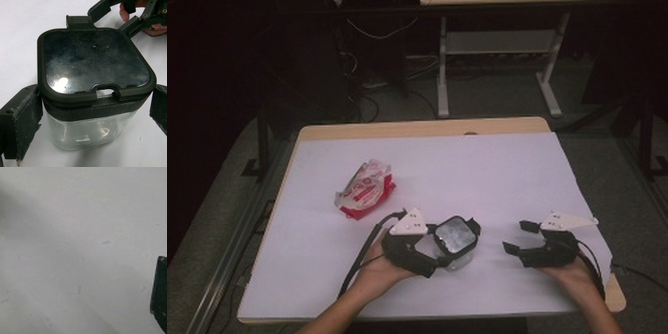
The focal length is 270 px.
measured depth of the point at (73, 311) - 13.2 cm.
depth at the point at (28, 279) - 14.2 cm.
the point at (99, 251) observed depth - 15.8 cm.
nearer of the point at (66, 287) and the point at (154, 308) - The point at (154, 308).
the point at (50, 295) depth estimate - 13.7 cm.
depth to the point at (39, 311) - 13.0 cm.
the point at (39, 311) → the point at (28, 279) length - 2.0 cm.
